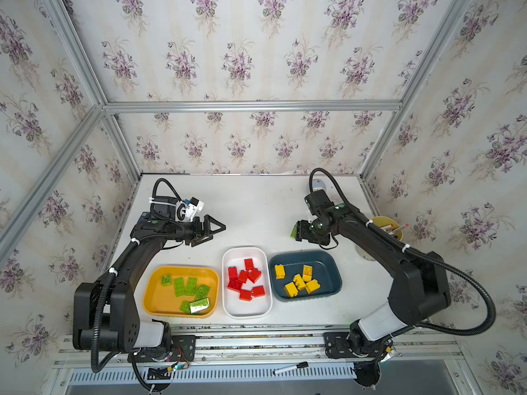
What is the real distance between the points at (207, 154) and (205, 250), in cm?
48.8
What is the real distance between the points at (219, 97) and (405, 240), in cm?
97.3
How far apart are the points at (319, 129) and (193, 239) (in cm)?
78.4
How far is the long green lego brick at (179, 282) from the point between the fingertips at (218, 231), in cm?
24.8
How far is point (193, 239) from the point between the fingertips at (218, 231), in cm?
10.5
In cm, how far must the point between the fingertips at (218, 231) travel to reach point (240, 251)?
14.8
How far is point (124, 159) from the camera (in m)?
1.138
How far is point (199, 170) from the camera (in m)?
1.258
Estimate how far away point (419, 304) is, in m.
0.444
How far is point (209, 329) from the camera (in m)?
0.807
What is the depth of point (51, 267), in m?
0.722
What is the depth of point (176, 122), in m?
1.101
